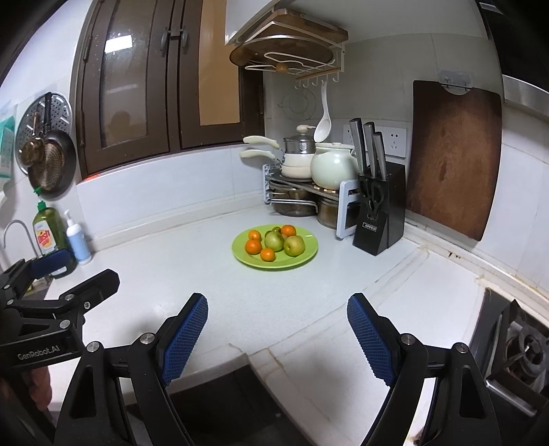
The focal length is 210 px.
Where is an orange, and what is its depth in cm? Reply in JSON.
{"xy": [252, 246], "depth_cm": 51.1}
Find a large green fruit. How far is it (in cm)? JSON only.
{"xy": [294, 245], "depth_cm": 49.1}
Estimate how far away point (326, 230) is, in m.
0.64
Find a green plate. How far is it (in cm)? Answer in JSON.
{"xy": [283, 260], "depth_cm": 49.4}
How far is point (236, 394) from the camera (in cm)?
24.9
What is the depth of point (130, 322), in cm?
31.2
